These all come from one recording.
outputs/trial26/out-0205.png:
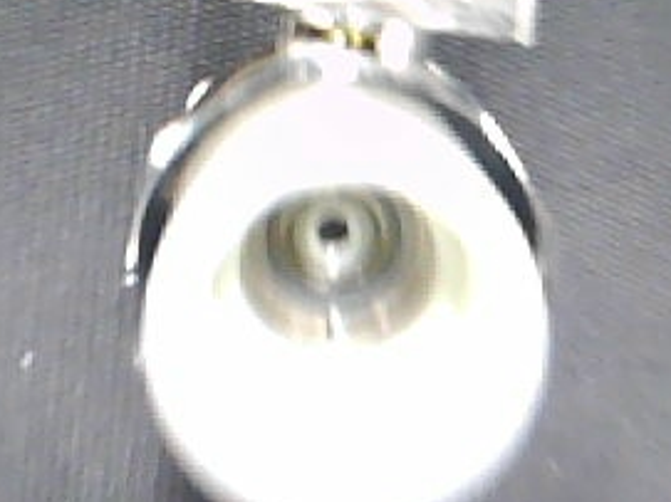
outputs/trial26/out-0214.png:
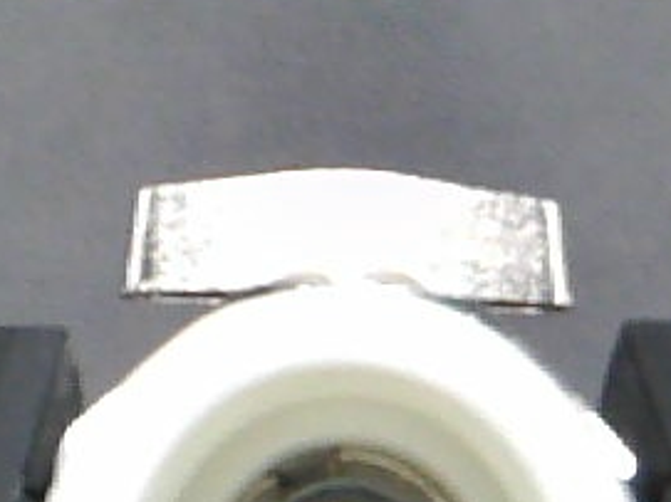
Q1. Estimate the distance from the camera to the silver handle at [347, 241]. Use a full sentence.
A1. In this image, the depth of the silver handle at [347, 241] is roughly 13.1 cm.

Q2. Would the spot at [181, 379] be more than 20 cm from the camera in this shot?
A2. No.

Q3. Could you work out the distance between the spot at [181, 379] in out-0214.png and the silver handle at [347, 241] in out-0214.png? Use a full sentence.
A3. Going straight from the spot at [181, 379] in out-0214.png to the silver handle at [347, 241] in out-0214.png covers 3.7 cm.

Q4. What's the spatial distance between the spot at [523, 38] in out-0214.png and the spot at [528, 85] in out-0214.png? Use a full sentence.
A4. The distance separating the spot at [523, 38] in out-0214.png and the spot at [528, 85] in out-0214.png is roughly 2.5 cm.

